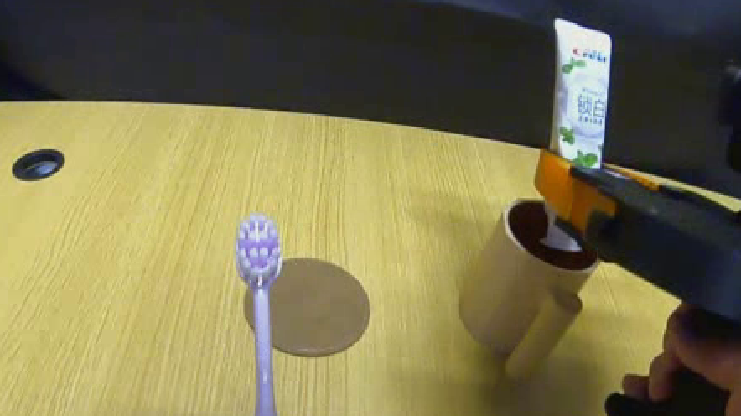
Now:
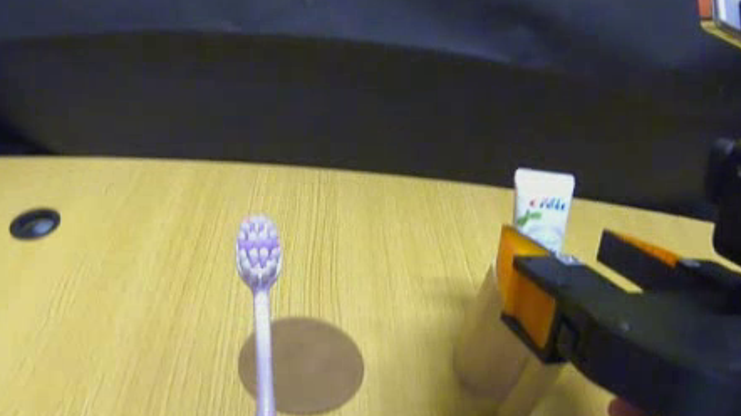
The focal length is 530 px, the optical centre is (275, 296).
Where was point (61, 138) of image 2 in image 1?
[66, 82]
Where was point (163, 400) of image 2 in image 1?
[168, 339]
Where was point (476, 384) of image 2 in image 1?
[484, 333]
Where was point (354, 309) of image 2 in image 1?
[361, 251]
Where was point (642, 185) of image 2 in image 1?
[650, 148]
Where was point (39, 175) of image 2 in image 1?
[43, 118]
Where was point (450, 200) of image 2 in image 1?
[458, 147]
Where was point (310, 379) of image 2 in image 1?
[317, 323]
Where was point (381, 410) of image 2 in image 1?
[387, 350]
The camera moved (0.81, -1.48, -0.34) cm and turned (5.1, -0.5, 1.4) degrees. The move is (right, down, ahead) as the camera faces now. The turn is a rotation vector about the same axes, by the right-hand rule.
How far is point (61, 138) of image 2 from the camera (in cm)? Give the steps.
In image 1: (66, 82)
Lens distortion: too large to triangulate
Depth ≈ 58.5 cm
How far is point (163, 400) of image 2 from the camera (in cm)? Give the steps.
In image 1: (168, 339)
Lens distortion: too large to triangulate
Depth ≈ 34.5 cm
